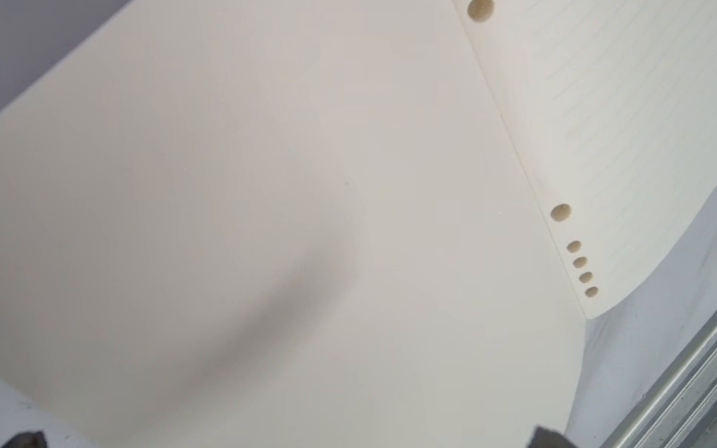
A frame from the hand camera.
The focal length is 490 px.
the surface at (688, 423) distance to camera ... 0.34 m
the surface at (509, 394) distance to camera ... 0.23 m
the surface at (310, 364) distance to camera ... 0.17 m
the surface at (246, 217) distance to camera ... 0.14 m
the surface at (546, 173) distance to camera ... 0.19 m
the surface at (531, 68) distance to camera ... 0.17 m
